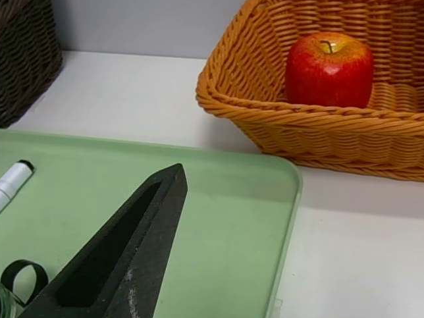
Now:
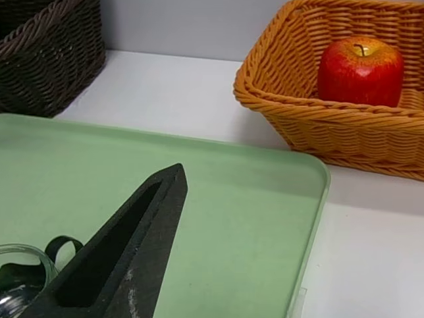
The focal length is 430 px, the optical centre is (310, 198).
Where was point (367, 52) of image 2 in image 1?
[334, 48]
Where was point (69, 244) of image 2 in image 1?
[28, 268]
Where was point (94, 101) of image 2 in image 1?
[52, 107]
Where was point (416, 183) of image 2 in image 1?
[391, 181]
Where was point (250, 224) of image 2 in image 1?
[222, 233]
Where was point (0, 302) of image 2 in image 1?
out of view
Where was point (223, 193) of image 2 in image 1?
[192, 201]
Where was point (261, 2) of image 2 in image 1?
out of view
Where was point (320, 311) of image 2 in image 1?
out of view
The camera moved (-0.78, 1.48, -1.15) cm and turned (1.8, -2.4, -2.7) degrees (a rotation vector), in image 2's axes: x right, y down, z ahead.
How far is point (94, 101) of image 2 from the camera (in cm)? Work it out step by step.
Same point in image 1: (52, 107)
Lens distortion: small
With the camera's turn undone = (52, 107) rotated by (-1.8, 2.4, 2.7) degrees = (82, 112)
Parallax in x = 82 − 94 = -12 px
Pixels from centre = 82 − 310 = -228 px
Depth = (focal length × move right − pixels from centre × move ahead) / parallax = (430 × (-0.78) − (-228) × (-1.15)) / (-12) = (-335.4 − 262.2) / (-12) = -597.6 / (-12) = 49.8 cm
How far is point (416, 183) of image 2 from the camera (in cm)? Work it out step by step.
Same point in image 1: (391, 181)
Lens distortion: small
With the camera's turn undone = (391, 181) rotated by (-1.8, 2.4, 2.7) degrees = (410, 199)
Parallax in y = 199 − 183 = 16 px
Pixels from centre = 199 − 198 = 1 px
Depth = (focal length × move down − pixels from centre × move ahead) / parallax = (430 × 1.48 − 1 × (-1.15)) / 16 = (636.4 − (-1.15)) / 16 = 637.55 / 16 = 39.8 cm
